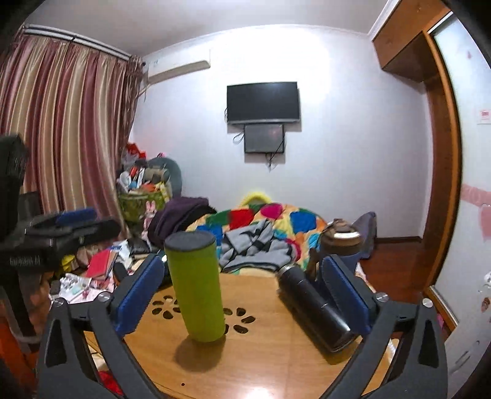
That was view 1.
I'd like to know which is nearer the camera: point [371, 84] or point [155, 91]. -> point [371, 84]
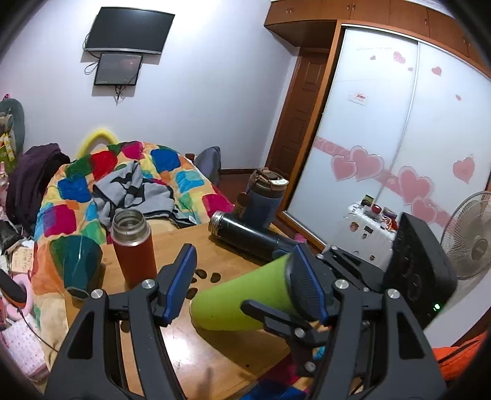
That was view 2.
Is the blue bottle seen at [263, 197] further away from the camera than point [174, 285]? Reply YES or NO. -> YES
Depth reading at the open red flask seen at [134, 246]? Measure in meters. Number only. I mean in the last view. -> 0.21
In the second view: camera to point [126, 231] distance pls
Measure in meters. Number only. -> 0.20
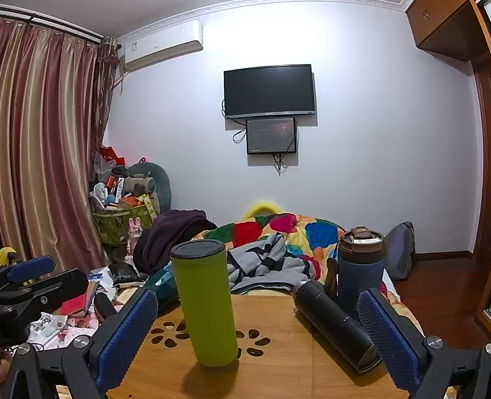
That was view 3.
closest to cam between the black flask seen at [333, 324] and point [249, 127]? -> black flask seen at [333, 324]
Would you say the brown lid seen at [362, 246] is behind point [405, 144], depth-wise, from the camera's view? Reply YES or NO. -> NO
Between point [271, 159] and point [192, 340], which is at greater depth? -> point [271, 159]
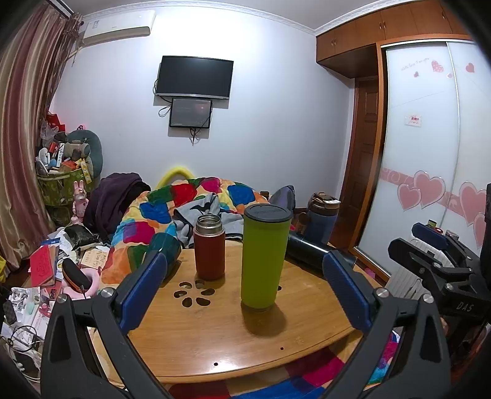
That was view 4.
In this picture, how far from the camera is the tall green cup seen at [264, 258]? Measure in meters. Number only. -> 0.25
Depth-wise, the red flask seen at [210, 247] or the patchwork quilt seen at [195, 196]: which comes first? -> red flask
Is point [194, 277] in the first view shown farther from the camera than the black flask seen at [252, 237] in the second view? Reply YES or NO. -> NO
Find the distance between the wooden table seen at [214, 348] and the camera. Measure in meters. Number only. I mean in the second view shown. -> 0.20
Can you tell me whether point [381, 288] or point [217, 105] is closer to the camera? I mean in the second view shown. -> point [381, 288]
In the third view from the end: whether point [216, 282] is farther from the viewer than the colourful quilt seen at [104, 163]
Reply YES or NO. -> NO
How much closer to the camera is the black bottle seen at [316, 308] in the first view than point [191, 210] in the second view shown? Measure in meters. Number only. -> 0.52
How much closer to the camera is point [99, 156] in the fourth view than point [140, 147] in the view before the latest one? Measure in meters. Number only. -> 0.81
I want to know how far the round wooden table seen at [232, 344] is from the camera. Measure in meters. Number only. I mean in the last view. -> 0.22
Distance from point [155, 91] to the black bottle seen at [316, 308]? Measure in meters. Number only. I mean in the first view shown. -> 2.72
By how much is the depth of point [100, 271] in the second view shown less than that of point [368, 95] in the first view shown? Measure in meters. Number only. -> 1.23
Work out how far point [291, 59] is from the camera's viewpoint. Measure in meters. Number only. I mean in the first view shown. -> 1.58
